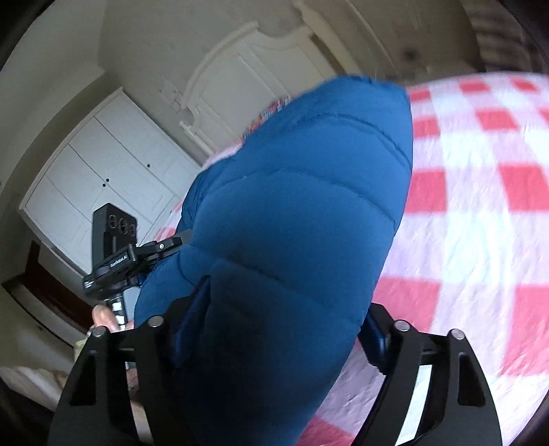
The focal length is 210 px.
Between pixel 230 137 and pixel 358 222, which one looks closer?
pixel 358 222

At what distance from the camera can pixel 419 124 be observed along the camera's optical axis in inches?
8.25

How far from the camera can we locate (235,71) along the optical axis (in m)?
1.041

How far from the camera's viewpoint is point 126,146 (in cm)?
157.3

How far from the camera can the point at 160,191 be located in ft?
6.032

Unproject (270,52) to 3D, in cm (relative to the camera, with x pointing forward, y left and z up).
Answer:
(85.4, 2.9, 92.8)

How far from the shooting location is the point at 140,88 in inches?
55.92

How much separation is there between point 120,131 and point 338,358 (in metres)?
2.348

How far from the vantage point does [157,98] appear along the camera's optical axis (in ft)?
4.867

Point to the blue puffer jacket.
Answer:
(292, 223)

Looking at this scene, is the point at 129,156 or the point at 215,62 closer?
the point at 215,62

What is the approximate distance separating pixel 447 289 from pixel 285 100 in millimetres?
1108

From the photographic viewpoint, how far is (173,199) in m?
1.923

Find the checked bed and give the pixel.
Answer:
(480, 206)

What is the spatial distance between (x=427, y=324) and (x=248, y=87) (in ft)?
4.638

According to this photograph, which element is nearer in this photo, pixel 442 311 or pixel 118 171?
pixel 442 311

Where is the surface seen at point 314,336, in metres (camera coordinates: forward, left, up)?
(0.080, -0.016, -0.048)

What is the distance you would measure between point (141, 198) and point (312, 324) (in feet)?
6.906

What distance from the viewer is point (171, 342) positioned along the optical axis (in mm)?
64
